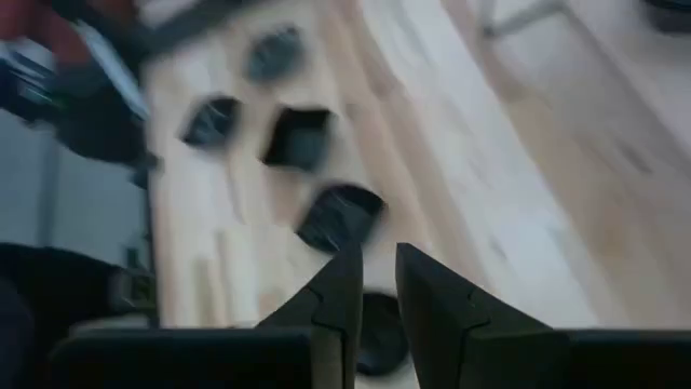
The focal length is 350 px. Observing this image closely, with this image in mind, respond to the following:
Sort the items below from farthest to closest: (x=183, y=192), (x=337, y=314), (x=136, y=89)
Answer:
(x=136, y=89)
(x=183, y=192)
(x=337, y=314)

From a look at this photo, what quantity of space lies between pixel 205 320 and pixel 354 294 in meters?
0.417

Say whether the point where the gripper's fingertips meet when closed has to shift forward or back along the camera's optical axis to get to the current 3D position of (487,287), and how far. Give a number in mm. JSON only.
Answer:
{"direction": "forward", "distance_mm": 238}

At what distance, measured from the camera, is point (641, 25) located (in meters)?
0.383

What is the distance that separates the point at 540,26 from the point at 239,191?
43.0 cm

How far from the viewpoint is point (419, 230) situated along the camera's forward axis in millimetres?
386

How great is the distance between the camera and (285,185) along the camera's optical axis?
45.9 cm

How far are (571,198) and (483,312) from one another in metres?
0.349

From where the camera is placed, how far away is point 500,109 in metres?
0.402

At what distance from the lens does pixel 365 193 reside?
0.399m

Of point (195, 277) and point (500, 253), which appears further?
point (195, 277)

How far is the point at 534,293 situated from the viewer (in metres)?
0.333

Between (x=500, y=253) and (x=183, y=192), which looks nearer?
(x=500, y=253)

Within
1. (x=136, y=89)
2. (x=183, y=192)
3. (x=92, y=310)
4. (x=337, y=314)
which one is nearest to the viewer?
(x=337, y=314)

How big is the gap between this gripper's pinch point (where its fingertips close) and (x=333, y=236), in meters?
0.285

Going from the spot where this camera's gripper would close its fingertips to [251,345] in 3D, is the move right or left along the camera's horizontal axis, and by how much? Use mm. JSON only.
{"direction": "left", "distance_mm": 20}

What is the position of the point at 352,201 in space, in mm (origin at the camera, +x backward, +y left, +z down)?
(-400, -9, 5)

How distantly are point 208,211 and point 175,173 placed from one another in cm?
9.5

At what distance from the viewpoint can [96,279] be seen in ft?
1.409

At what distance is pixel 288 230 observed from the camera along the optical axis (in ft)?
1.430

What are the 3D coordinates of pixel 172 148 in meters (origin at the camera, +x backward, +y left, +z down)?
(-0.544, 0.267, -0.075)

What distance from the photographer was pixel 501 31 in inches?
17.08

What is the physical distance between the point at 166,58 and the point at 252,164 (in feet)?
0.988

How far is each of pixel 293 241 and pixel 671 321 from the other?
0.367 meters

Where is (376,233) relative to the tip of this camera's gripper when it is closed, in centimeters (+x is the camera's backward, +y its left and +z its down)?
(-29.2, -2.5, 2.3)

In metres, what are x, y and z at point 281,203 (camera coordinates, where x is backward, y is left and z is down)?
(-0.452, 0.081, 0.008)

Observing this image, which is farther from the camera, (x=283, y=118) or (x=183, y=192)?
(x=183, y=192)
